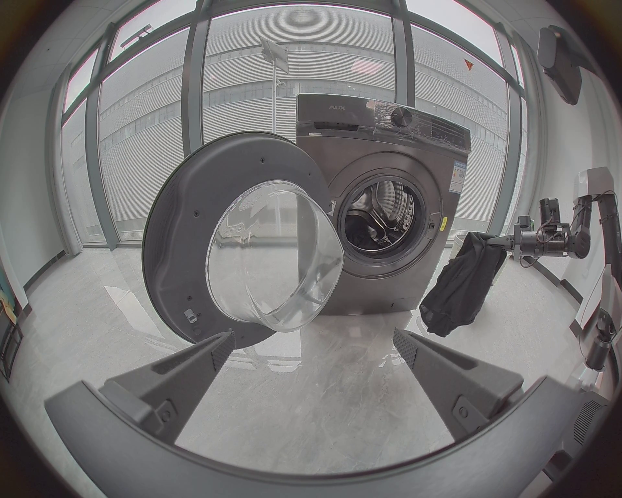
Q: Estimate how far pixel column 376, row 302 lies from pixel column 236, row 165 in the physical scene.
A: Estimated: 0.72 m.
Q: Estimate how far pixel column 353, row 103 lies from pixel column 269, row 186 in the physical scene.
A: Estimated: 0.35 m.
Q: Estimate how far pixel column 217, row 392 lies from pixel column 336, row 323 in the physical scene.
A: Estimated: 0.55 m.
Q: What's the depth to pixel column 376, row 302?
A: About 0.70 m.
